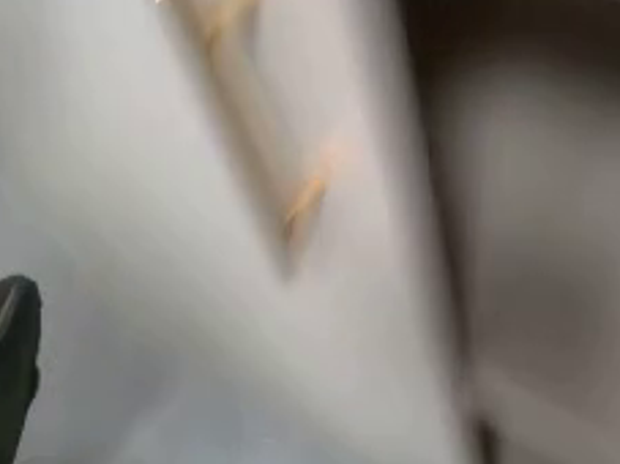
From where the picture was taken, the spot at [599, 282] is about 47.3 centimeters away.
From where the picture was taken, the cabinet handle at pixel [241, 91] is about 33.6 centimeters away.
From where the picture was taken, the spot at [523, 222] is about 50.4 centimeters away.
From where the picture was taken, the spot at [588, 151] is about 51.9 centimeters away.
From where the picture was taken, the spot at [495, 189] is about 51.8 centimeters away.
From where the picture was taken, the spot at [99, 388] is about 95.9 centimeters away.
